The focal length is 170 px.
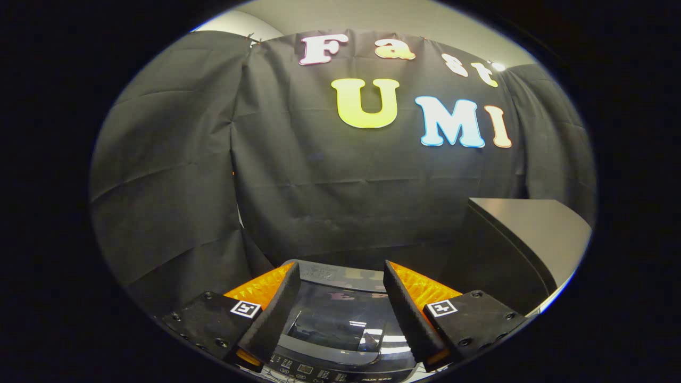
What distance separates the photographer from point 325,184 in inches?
25.99

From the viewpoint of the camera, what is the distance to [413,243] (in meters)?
0.714

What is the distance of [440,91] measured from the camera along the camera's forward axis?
1.858 ft

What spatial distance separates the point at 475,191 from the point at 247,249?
1.091m

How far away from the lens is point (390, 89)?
590mm

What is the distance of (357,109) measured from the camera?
2.017 ft

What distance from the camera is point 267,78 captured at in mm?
505

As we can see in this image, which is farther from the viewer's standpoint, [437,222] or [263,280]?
[437,222]

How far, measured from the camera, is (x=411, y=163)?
2.173 ft

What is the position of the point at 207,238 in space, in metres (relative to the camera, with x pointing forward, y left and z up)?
(0.453, 0.509, -0.186)

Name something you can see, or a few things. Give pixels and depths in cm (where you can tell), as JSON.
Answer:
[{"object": "black cloth wall", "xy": [346, 192], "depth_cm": 67.2}, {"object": "washing machine", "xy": [341, 366]}]

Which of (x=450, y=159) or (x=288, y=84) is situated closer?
(x=288, y=84)

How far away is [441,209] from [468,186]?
192 mm

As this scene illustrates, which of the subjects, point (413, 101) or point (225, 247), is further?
point (413, 101)

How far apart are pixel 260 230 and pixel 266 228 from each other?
0.038m

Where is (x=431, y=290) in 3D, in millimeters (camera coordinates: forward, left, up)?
(86, -58, -74)

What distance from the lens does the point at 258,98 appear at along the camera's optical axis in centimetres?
52.2

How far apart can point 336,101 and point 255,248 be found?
30.73 inches
